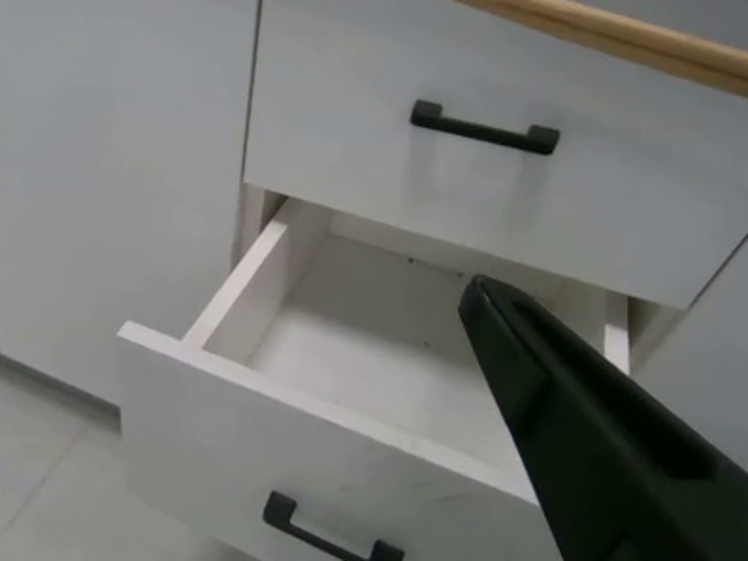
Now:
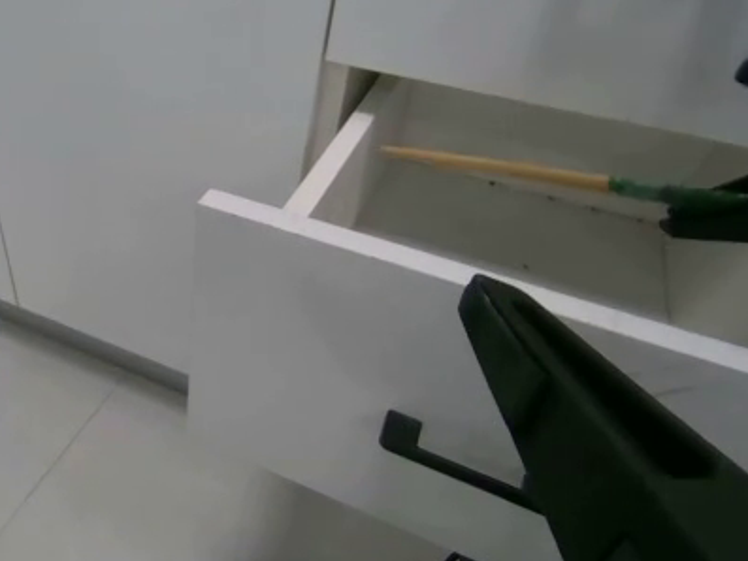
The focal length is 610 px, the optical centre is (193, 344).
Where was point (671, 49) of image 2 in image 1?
[508, 200]
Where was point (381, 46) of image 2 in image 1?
[289, 175]
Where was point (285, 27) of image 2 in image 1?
[211, 153]
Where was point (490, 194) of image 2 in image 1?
[407, 271]
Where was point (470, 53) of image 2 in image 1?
[358, 187]
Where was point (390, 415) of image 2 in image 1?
[273, 495]
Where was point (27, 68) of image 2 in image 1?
[0, 163]
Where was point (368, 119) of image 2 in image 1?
[281, 229]
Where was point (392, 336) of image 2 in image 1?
[266, 445]
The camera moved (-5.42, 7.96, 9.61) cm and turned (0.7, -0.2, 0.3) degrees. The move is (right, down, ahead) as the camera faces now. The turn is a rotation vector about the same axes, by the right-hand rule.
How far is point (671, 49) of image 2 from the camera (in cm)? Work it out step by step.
Match in image 1: (508, 200)
Lens distortion: small
Without the rotation = (508, 200) rotated by (-0.7, 0.2, -0.3) degrees = (509, 206)
Disparity in x = 509 − 671 = -162 px
Pixels from centre = 509 − 193 = 316 px
Depth = (focal length × move right − pixels from centre × move ahead) ÷ disparity = (610 × (-5.42) − 316 × 9.61) ÷ (-162) = (-3306.2 − 3036.76) ÷ (-162) = -6342.96 ÷ (-162) = 39.2 cm
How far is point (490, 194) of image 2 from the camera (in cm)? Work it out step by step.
Match in image 1: (407, 271)
Lens distortion: small
Without the rotation = (407, 271) rotated by (-0.7, 0.2, -0.3) degrees = (409, 277)
Disparity in y = 277 − 194 = 83 px
Pixels from centre = 277 − 344 = -67 px
Depth = (focal length × move down − pixels from centre × move ahead) ÷ disparity = (610 × 7.96 − (-67) × 9.61) ÷ 83 = (4855.6 − (-643.87)) ÷ 83 = 5499.47 ÷ 83 = 66.3 cm
